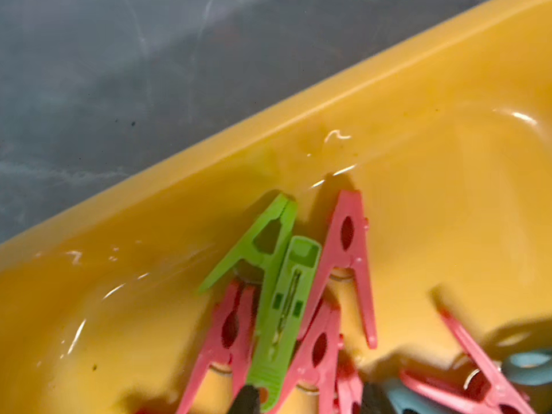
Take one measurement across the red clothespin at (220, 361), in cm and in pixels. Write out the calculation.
Real size ~ 1.9 cm
Edges: (199, 353), (246, 372)
Size in the image = sqrt((246 - 199)**2 + (372 - 353)**2) = 51 px
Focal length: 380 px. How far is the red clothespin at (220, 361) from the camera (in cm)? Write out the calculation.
Depth = focal length * real size / size in the image = 380 * 1.9 / 51 = 14.2 cm
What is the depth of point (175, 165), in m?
0.094
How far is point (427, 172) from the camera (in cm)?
15.7
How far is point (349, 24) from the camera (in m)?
0.163
